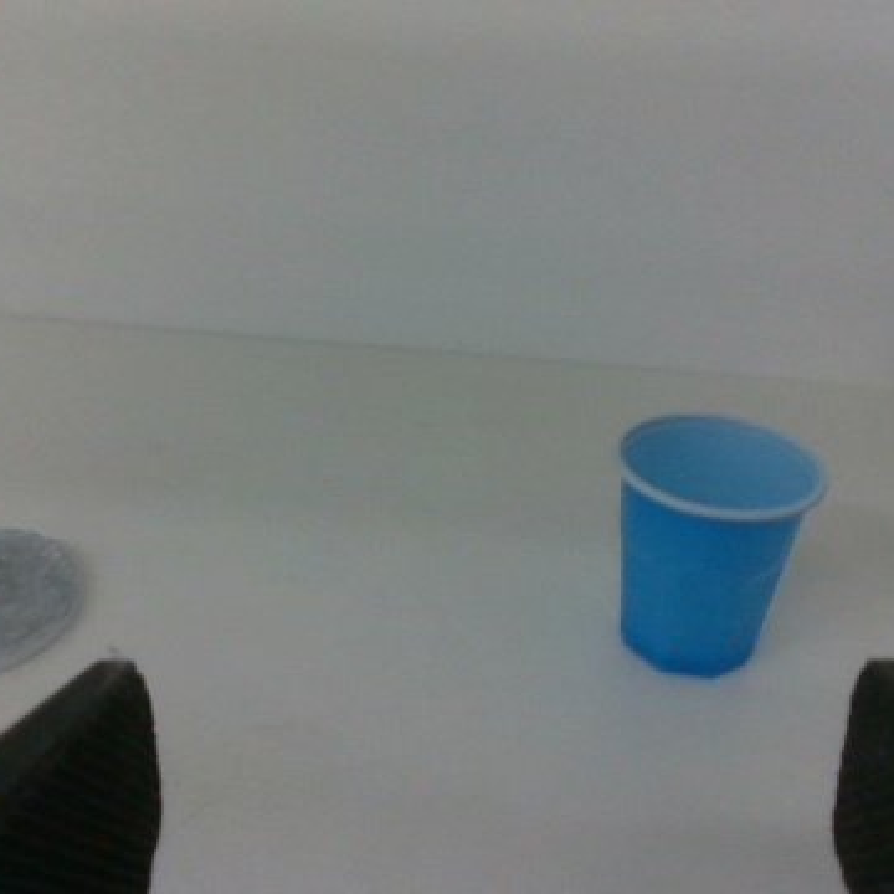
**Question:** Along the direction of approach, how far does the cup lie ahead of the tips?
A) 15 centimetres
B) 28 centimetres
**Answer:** B

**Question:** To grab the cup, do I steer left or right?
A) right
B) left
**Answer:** A

